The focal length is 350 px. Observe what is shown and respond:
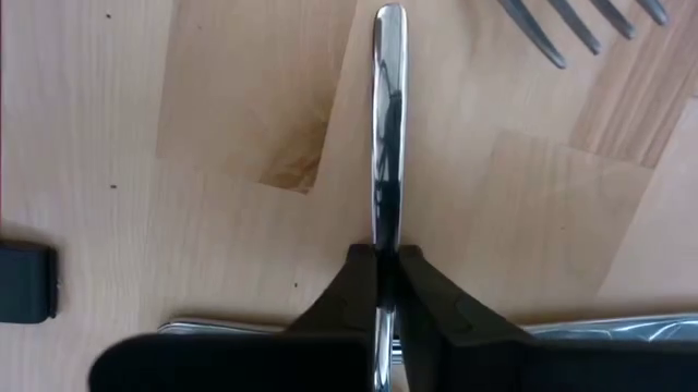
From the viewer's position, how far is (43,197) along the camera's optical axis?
86 mm

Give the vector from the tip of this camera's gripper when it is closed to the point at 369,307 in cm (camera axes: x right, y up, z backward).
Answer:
(-0.7, -0.2, 4.2)

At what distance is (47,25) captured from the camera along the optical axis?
7.5 centimetres

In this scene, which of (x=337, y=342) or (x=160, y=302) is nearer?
(x=337, y=342)

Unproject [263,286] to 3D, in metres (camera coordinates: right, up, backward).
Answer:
(-0.024, -0.024, -0.095)

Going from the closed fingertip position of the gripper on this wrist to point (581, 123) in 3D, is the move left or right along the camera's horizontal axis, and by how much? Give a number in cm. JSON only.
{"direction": "right", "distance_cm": 4.5}

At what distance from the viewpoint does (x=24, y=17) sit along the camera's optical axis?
7.5 cm

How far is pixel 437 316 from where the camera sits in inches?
2.57

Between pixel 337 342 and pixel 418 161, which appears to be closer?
pixel 337 342

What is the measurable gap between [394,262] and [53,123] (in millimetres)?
89

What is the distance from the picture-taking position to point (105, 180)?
0.280 ft

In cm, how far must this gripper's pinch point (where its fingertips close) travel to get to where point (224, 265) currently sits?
4.7

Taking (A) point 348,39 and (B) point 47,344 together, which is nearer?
(A) point 348,39

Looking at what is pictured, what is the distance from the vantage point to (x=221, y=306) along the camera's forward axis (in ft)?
0.316

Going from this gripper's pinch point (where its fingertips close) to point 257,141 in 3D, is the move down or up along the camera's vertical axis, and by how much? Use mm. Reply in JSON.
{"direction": "up", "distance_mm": 32}

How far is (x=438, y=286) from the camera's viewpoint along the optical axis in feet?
0.255

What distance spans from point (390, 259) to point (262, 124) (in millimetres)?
48

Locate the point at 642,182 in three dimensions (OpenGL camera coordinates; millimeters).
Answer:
(73, 4, -88)

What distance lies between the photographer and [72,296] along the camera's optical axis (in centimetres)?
9.5

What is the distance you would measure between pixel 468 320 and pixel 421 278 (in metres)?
0.019

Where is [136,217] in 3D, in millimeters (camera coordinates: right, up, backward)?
(-54, -5, -88)

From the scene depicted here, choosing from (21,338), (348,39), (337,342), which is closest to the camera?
(337,342)

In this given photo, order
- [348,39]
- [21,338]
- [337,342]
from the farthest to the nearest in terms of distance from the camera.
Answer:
[21,338] > [348,39] > [337,342]

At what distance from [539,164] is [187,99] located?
8.5 centimetres

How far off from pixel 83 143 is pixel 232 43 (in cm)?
4.3

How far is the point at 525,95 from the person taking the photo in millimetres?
82
